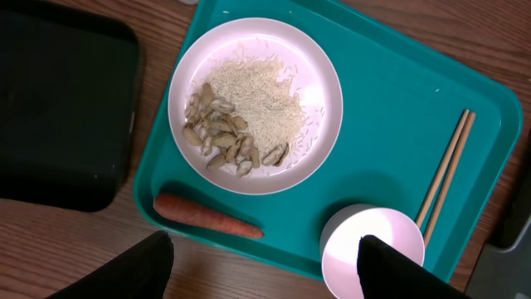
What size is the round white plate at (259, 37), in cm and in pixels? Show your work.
Real span: about 18.7 cm
Opposite edges: (255, 18), (255, 193)
Span in the image = 193 - 18 = 175 px
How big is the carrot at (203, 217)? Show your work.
Real span: about 12.6 cm
Opposite edges: (154, 201), (261, 237)
Span in the image = sqrt((261 - 154)^2 + (237 - 201)^2) = 113 px
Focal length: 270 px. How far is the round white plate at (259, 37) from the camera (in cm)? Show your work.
Depth = focal length * real span / span in the image = 270 * 18.7 / 175 = 28.9 cm
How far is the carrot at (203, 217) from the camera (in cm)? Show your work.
Depth = focal length * real span / span in the image = 270 * 12.6 / 113 = 30.1 cm
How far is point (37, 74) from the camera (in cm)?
27.5
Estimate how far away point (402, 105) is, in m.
0.33
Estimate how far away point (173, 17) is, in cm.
28.6
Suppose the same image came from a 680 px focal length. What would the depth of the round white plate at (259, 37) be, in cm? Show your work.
Depth = focal length * real span / span in the image = 680 * 18.7 / 175 = 72.7 cm
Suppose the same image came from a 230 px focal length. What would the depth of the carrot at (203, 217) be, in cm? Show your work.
Depth = focal length * real span / span in the image = 230 * 12.6 / 113 = 25.6 cm
